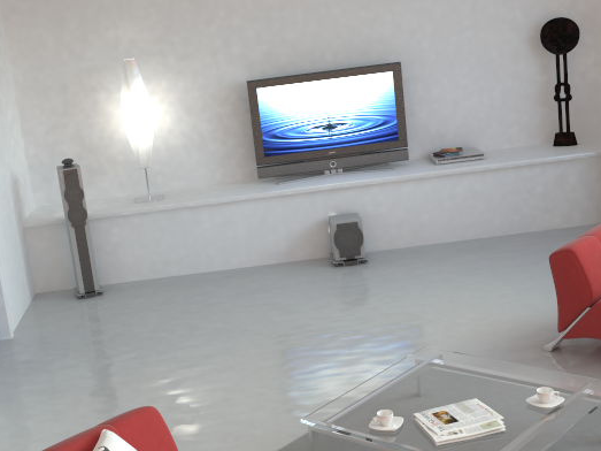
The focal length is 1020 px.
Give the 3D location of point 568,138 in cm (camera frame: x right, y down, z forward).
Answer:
(237, -77, 924)

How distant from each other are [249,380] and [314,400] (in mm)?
571

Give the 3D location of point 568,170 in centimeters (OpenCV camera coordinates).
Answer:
(230, -47, 896)

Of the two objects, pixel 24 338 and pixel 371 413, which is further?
pixel 24 338

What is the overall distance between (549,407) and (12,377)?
3.71 metres

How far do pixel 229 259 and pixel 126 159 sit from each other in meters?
1.35

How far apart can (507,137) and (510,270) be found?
6.07 feet

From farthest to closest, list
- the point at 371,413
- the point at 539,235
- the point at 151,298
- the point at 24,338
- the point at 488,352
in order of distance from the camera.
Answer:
the point at 539,235
the point at 151,298
the point at 24,338
the point at 488,352
the point at 371,413

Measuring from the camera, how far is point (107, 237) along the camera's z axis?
876 centimetres

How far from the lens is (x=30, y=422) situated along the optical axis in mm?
6089

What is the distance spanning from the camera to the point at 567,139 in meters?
9.24

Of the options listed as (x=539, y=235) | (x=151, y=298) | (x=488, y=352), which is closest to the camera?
(x=488, y=352)

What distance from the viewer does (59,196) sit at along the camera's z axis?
924 cm

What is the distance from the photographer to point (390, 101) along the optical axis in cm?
905

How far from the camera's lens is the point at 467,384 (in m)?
5.29

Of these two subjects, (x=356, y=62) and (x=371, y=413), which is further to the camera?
(x=356, y=62)

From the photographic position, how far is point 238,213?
28.9 feet

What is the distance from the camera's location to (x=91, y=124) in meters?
9.12

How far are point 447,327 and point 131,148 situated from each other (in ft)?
12.0

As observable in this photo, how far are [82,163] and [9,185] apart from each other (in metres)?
0.99

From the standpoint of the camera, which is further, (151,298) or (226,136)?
(226,136)

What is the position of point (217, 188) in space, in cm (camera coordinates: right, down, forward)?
(-75, -34, 916)

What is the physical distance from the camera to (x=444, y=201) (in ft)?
29.3
